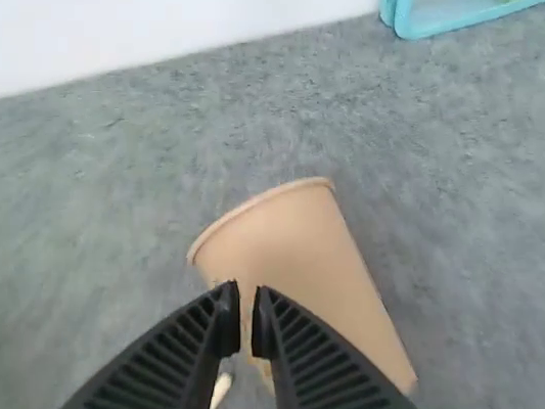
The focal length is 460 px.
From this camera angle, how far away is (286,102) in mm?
294

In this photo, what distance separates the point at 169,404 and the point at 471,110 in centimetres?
27.2

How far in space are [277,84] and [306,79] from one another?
0.019m

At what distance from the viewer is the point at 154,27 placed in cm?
29.2

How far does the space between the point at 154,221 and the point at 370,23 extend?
20.3cm

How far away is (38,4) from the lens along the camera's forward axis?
259 millimetres

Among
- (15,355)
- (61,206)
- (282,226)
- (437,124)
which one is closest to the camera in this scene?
(282,226)

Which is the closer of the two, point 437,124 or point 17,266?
point 17,266

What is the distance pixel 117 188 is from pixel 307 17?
0.566ft

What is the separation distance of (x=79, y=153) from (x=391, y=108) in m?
0.192

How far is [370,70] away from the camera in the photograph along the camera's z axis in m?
0.308

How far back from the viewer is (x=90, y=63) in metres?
0.298

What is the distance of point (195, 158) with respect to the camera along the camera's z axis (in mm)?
273

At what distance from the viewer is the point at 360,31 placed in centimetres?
32.4

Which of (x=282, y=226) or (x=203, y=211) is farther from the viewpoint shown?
(x=203, y=211)

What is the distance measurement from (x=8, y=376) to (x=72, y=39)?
194 millimetres

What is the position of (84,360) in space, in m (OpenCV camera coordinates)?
(-0.089, 0.074, 0.218)

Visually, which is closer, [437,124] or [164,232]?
[164,232]

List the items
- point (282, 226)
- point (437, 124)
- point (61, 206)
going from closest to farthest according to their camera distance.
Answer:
point (282, 226), point (61, 206), point (437, 124)

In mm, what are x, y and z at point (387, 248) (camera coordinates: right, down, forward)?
(61, 24, 252)

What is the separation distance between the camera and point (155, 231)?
251 millimetres

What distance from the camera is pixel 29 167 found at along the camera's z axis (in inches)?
10.51

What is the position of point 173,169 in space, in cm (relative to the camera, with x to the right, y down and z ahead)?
(-5.8, -2.1, 27.0)
